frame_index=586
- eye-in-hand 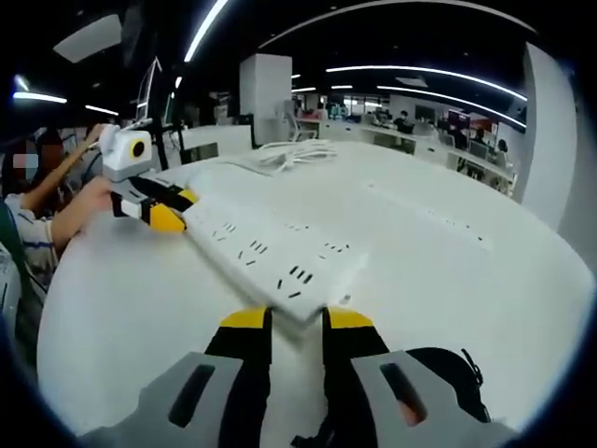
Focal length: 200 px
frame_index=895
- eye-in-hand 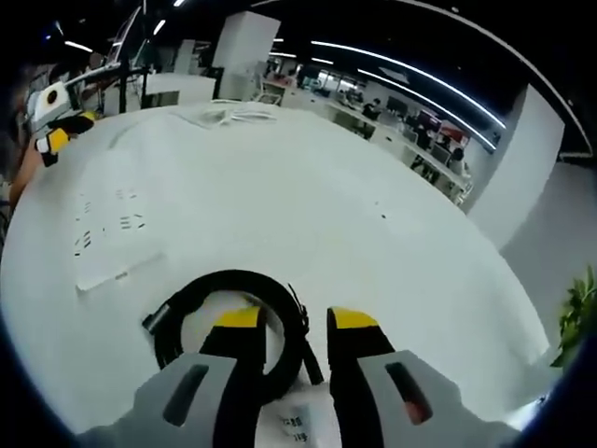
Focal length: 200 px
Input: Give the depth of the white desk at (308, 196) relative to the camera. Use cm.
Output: 27.6 cm
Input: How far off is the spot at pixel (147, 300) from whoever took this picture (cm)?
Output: 11.0 cm
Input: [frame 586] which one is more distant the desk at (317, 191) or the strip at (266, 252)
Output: The desk
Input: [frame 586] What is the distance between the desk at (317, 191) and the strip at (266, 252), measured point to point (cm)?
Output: 18.7 cm
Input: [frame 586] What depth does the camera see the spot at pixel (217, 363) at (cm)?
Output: 5.3 cm
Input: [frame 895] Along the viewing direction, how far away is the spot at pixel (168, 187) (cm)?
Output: 20.4 cm
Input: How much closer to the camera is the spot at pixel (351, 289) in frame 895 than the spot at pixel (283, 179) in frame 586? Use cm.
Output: 20.3 cm
